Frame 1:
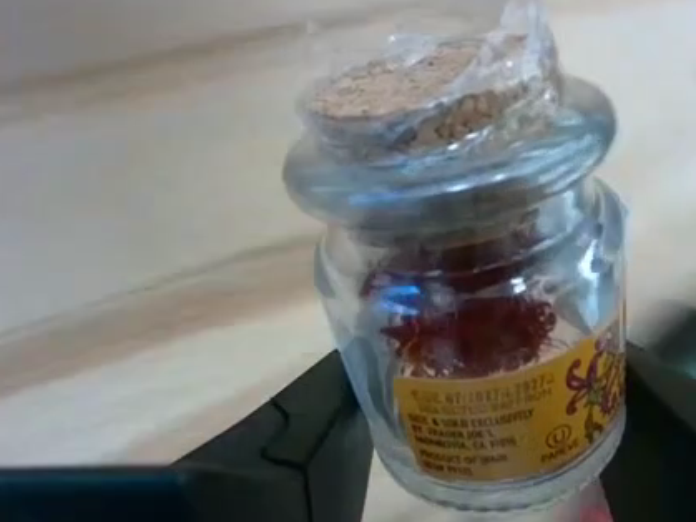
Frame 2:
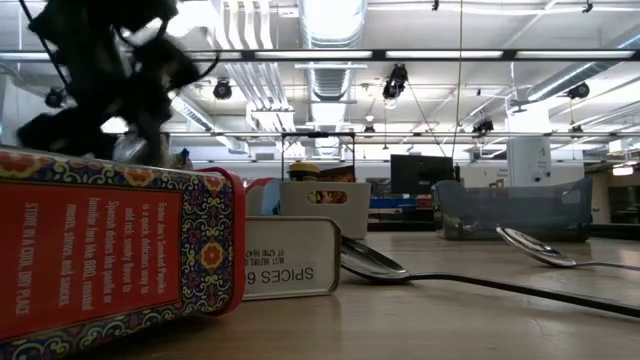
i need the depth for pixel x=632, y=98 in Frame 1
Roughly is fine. 0.19 m
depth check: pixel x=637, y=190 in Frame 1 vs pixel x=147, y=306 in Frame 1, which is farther pixel x=637, y=190 in Frame 1
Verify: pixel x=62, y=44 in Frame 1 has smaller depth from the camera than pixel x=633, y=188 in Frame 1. yes
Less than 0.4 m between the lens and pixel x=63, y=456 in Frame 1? yes
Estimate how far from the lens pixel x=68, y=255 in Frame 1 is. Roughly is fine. 0.15 m
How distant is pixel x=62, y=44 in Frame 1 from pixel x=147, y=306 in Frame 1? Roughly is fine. 0.07 m
